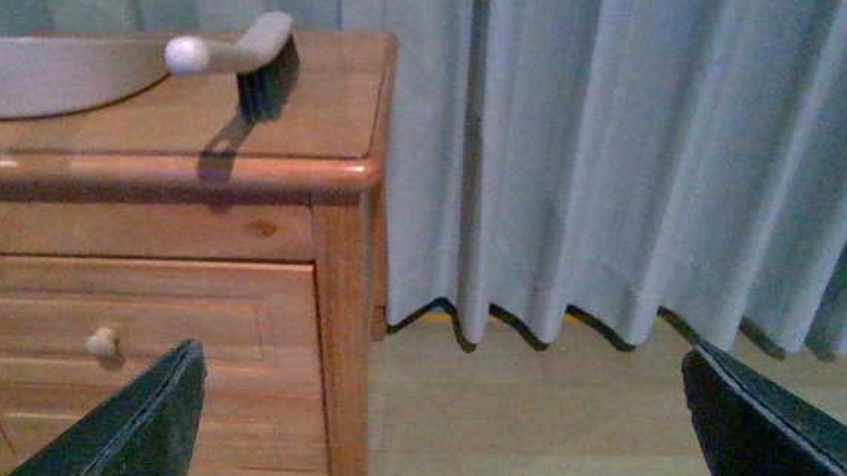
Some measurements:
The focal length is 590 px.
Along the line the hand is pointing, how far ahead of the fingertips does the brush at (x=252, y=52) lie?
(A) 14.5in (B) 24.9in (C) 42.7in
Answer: A
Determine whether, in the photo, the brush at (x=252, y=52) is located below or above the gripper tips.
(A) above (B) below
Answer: A
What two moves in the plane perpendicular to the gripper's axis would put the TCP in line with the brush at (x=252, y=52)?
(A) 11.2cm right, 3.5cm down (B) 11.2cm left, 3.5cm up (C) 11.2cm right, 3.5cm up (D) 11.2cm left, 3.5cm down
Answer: D
